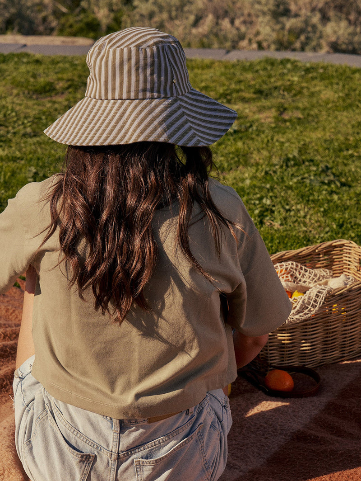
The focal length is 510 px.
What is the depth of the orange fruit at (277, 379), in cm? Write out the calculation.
Edges: (264, 380), (293, 380)
Actual size ≈ 15.2 cm
Size in pixels = 293 - 264 = 29 px
Depth = focal length * actual size / size in pixels = 510 * 15.2 / 29 = 267.3 cm
